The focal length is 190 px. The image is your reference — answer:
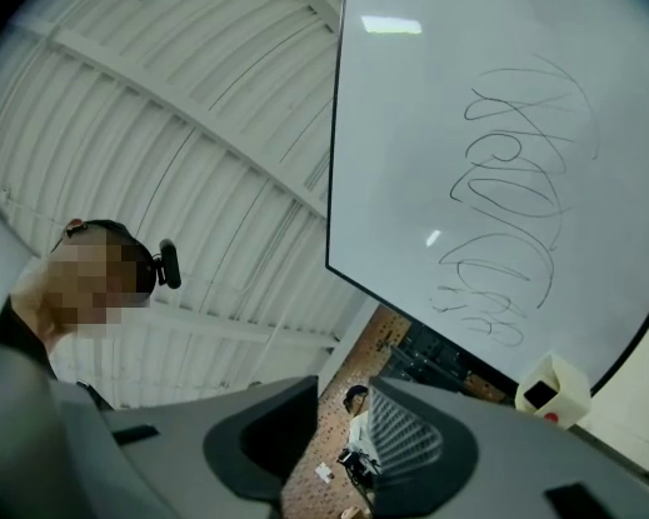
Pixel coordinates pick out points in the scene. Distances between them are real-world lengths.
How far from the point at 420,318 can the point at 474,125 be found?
0.46m

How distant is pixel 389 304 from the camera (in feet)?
1.75

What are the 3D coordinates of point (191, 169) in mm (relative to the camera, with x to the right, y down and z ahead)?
(-1035, -717, 1274)

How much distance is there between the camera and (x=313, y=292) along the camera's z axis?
2505 mm

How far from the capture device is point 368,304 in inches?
113.15

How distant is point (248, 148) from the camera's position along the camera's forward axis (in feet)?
4.29

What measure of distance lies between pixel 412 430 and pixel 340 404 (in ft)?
10.86

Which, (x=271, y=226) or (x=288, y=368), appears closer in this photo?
(x=271, y=226)

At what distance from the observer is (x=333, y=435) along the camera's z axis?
231.9 cm

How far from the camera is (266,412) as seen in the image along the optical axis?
0.06 m

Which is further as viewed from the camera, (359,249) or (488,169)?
(359,249)

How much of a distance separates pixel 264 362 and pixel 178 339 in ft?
3.97

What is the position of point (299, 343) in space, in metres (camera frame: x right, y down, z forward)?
(-0.357, 1.137, 2.414)

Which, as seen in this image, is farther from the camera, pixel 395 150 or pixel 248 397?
pixel 395 150

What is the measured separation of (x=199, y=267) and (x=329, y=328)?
86.41 inches

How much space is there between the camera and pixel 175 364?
63.72 inches

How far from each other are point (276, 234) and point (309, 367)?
2.47 m

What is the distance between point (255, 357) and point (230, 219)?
5.840ft

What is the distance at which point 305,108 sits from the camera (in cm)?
158.3

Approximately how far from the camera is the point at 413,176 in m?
0.40

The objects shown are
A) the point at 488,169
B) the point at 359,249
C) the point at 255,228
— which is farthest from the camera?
the point at 255,228

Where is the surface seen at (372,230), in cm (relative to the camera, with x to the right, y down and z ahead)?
(13.7, -8.6, 53.8)

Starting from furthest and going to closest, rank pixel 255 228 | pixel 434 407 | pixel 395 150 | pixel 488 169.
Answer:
pixel 255 228 > pixel 395 150 > pixel 488 169 > pixel 434 407
